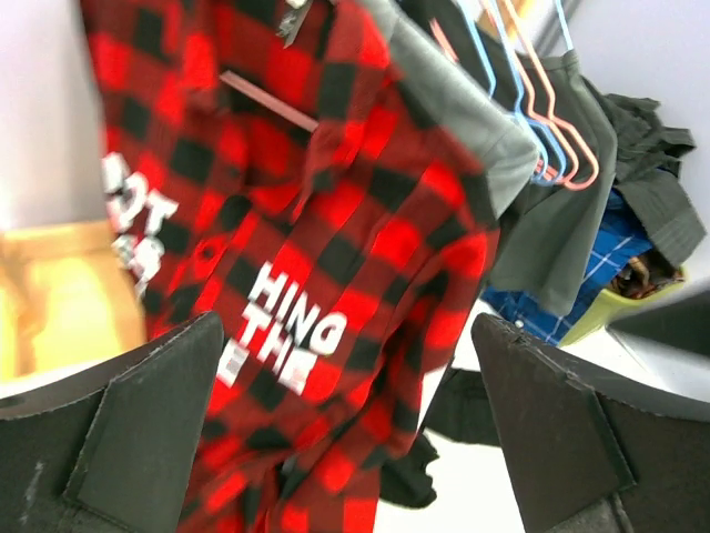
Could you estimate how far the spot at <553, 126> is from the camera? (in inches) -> 15.9 inches
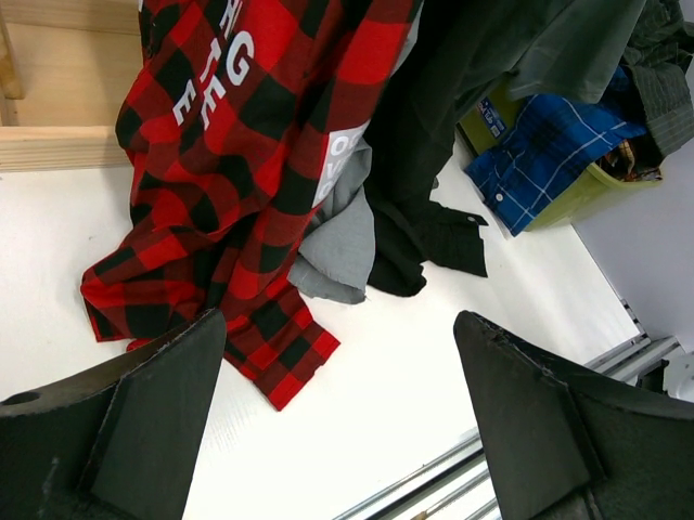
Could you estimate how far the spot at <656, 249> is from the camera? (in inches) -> 30.3 inches
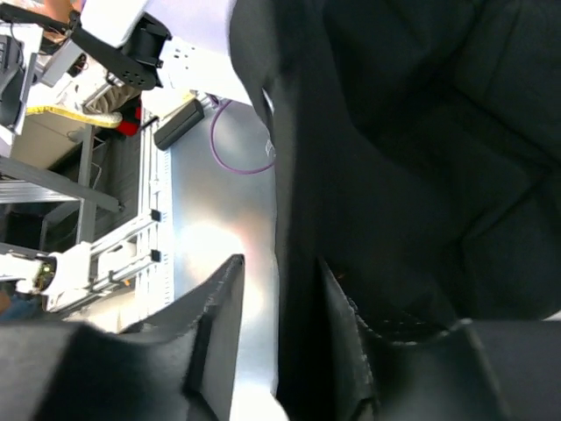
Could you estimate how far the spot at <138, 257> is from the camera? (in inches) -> 31.9 inches
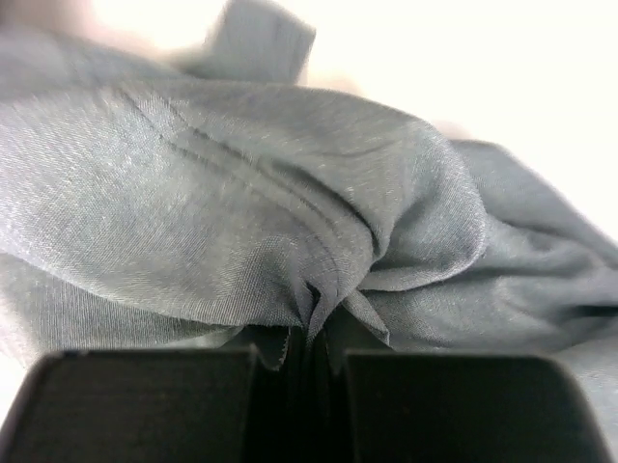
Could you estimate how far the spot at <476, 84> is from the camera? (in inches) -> 8.3 inches
